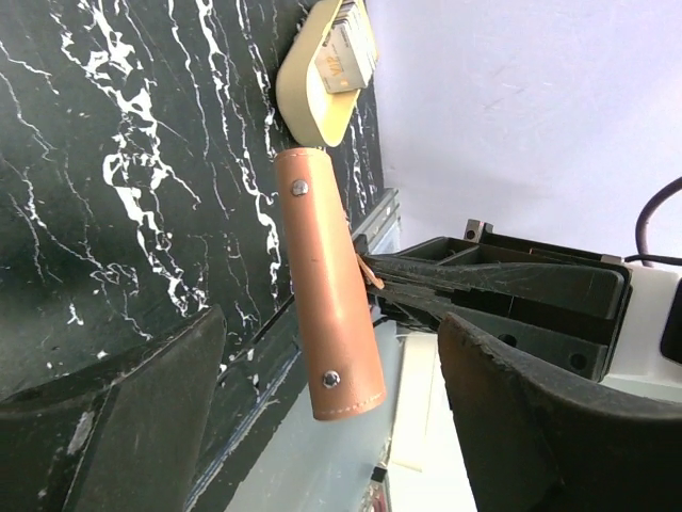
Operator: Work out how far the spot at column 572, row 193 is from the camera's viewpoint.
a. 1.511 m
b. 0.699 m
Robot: b
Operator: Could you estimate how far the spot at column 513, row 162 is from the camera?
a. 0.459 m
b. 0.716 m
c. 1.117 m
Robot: b
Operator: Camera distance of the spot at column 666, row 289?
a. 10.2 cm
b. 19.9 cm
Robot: b
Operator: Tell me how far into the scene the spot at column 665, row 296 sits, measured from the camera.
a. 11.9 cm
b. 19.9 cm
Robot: b
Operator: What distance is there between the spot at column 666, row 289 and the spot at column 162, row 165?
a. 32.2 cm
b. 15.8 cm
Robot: a
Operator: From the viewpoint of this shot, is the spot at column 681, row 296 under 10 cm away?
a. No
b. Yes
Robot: a
